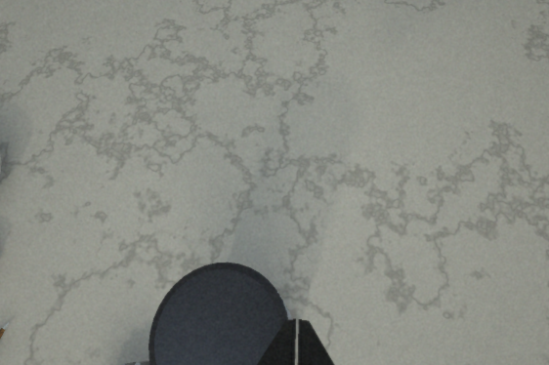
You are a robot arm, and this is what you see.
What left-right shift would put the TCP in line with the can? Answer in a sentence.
The lateral move that lines the hand up with the can is 38 mm to the left.

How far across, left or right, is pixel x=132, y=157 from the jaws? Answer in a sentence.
The off-center distance of pixel x=132, y=157 from the gripper centerline is 152 mm to the left.

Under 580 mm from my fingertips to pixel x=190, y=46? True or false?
True

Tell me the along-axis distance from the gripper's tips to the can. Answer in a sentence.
Depth-wise, along the approach, the can lies in front of the fingers by 26 mm.

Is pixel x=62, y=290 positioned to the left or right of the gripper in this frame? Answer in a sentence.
Horizontally, pixel x=62, y=290 is offset from the gripper to the left.

